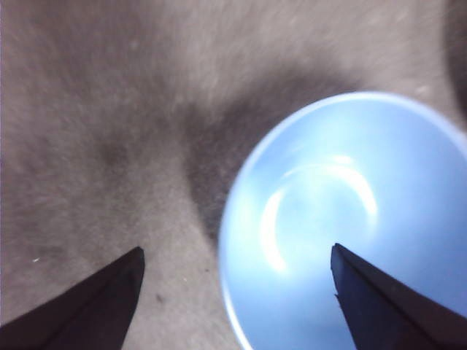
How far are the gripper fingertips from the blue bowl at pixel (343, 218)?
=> Looks like 3.6 in.
